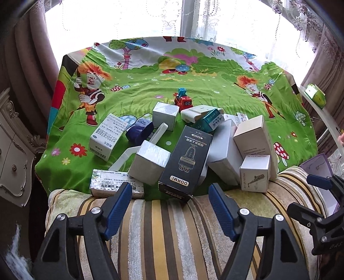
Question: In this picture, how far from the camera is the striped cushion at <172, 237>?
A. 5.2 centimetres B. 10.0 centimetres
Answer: B. 10.0 centimetres

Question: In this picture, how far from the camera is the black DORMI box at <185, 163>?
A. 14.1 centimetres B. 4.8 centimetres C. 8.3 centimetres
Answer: A. 14.1 centimetres

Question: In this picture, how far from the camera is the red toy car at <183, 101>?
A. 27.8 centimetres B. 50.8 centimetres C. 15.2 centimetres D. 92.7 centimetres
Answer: A. 27.8 centimetres

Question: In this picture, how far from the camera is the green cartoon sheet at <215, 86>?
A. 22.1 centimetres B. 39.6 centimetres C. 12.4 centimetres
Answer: B. 39.6 centimetres

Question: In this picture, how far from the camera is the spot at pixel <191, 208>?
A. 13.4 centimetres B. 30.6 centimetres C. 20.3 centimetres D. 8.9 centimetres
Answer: A. 13.4 centimetres

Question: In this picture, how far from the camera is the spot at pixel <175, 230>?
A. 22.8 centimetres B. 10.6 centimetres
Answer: B. 10.6 centimetres

